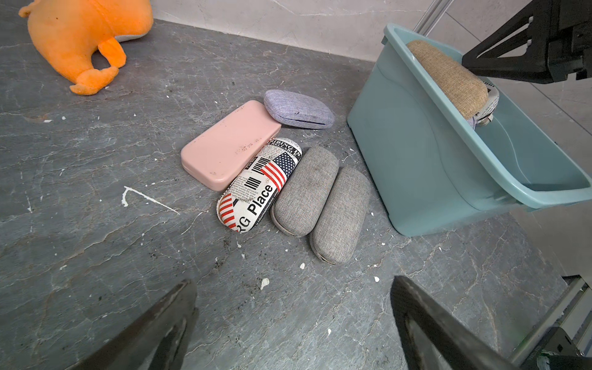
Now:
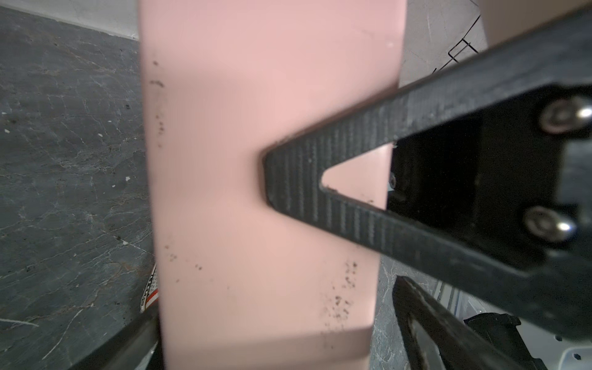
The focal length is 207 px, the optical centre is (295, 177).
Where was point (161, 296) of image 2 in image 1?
moved
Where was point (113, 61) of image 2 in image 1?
[225, 51]
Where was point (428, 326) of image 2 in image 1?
on the gripper
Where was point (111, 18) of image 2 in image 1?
[225, 21]
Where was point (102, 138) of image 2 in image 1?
[217, 104]
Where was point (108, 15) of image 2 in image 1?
[224, 19]
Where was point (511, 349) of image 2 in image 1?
out of view
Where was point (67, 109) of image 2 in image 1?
[198, 84]
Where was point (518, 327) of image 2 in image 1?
out of view
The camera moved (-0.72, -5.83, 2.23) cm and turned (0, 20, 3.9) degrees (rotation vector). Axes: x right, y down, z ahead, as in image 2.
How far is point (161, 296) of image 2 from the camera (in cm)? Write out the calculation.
Match in image 1: it moved, so can't triangulate
Depth by eye ≈ 5.8 cm
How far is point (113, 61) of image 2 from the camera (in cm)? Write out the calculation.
Match in image 1: (225, 51)
Lens distortion: small, but non-square pixels can throw off triangulation
Depth by eye ≈ 34.8 cm
